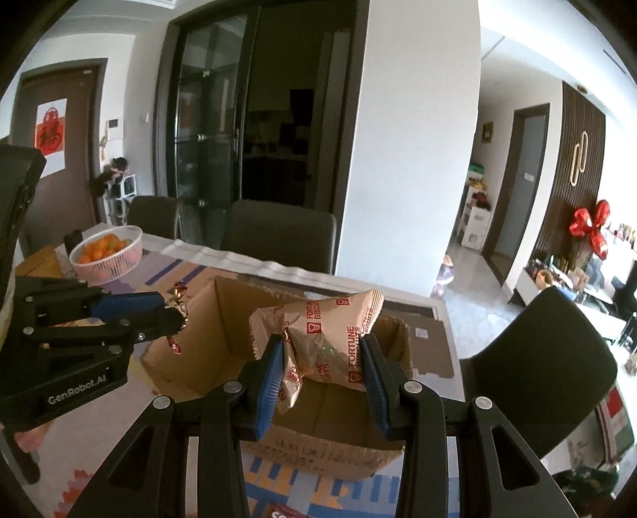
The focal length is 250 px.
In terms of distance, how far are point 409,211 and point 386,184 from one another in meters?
0.181

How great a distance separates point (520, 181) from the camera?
2172mm

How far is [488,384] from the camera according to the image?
0.536m

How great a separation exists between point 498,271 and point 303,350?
3165mm

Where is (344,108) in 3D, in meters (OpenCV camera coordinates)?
(0.112, -0.819, 1.014)

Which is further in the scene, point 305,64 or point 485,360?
point 305,64

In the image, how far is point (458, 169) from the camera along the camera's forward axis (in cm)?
99.5

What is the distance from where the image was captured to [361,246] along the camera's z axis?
133.6 centimetres

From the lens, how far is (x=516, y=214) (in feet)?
7.498

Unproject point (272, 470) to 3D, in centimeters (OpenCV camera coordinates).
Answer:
(-5.7, 22.7, 21.3)

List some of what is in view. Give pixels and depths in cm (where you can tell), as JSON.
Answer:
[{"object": "brown door", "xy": [56, 159]}, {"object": "red paper sign", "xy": [49, 127]}, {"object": "biscuit bag", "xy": [327, 330], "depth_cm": 11.0}]

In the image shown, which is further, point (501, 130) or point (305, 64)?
point (501, 130)

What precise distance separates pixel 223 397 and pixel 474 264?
3147mm

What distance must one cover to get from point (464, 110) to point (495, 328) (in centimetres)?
159.5

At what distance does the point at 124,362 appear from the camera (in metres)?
0.075

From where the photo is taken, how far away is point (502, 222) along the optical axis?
2581mm

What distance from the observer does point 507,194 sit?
7.875 ft

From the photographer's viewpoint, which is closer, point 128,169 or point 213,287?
point 213,287
